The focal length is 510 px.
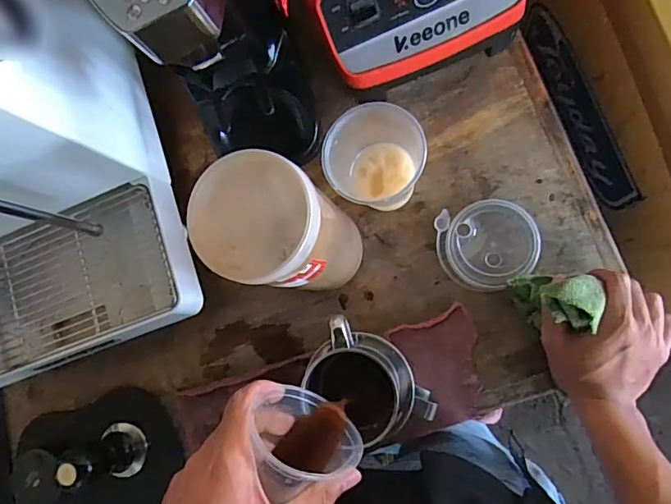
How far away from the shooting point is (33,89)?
15.01 inches

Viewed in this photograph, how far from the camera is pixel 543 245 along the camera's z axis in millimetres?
491

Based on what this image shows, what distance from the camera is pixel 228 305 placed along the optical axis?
1.824 feet

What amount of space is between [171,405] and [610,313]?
44.7 centimetres

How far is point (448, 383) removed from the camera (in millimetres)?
491

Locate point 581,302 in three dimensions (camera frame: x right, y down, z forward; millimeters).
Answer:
(199, 41, 410)

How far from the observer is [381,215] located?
53.4 centimetres

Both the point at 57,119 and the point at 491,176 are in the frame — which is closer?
the point at 57,119

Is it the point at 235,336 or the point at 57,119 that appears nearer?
the point at 57,119

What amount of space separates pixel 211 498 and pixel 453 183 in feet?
1.233

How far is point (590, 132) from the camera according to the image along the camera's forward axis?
0.681 meters

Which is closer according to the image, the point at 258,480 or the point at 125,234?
the point at 258,480

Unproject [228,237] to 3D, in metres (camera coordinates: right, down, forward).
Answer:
(-0.082, -0.011, 0.386)

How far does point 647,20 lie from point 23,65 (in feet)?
1.781

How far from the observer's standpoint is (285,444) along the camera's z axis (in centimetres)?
36.2

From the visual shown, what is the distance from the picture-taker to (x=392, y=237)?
0.530 meters

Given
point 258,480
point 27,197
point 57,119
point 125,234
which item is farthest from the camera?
point 125,234

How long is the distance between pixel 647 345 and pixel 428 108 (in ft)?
0.995

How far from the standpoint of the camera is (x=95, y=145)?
0.441 meters

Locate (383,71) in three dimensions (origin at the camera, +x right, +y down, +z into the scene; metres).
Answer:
(0.045, -0.167, 0.470)

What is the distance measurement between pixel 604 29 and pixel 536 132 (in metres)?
0.154

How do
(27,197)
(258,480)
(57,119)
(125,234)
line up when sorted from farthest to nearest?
(125,234)
(27,197)
(57,119)
(258,480)

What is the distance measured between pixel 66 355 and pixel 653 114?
651mm
